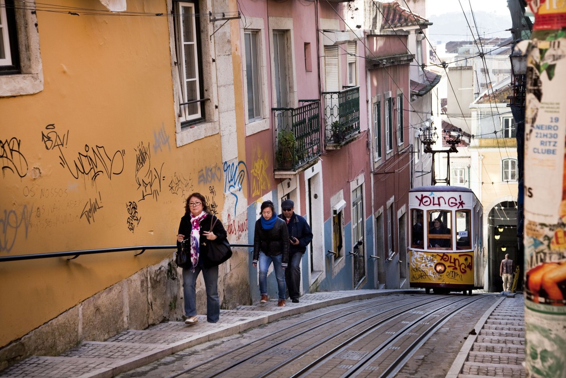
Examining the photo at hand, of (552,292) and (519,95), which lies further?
(519,95)

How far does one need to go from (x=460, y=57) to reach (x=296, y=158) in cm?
5283

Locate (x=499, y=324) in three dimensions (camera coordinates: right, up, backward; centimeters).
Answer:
(297, -185, -1031)

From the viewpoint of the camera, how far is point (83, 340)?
23.2 ft

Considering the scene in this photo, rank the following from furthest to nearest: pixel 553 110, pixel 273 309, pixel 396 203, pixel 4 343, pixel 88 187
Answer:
1. pixel 396 203
2. pixel 273 309
3. pixel 88 187
4. pixel 4 343
5. pixel 553 110

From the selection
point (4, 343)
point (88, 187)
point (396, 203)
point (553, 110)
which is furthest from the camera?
point (396, 203)

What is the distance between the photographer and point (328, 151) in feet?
58.5

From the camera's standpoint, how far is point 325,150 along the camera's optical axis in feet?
57.6

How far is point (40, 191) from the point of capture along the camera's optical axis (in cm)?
649

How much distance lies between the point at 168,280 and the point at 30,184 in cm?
294

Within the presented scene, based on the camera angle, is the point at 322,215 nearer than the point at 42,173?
No

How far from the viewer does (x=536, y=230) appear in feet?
12.0

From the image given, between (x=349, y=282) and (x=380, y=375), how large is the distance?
1332cm

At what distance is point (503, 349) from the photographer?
24.3 ft

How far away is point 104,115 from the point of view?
7.65 meters

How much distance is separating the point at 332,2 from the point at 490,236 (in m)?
28.1

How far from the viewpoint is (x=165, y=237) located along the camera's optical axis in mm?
9086

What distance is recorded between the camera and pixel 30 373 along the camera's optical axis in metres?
5.84

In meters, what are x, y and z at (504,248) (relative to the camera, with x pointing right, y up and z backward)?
(13.07, -3.49, -44.25)

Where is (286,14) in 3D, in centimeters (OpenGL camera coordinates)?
(7, 348, -1499)

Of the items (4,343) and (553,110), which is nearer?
(553,110)

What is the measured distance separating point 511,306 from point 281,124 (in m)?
5.88

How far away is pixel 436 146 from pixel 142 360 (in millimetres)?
36974
